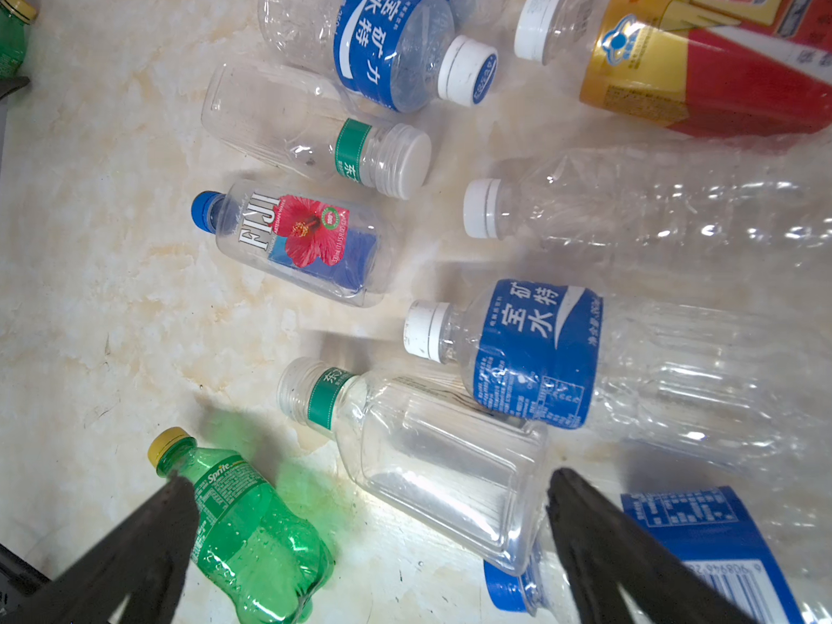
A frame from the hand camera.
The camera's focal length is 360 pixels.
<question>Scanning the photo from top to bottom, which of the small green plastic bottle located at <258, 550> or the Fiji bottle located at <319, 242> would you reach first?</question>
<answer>the Fiji bottle</answer>
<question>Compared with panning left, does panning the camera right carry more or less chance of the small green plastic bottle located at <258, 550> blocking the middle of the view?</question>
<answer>less</answer>
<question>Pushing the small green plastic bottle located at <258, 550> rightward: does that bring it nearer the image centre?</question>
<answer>yes</answer>
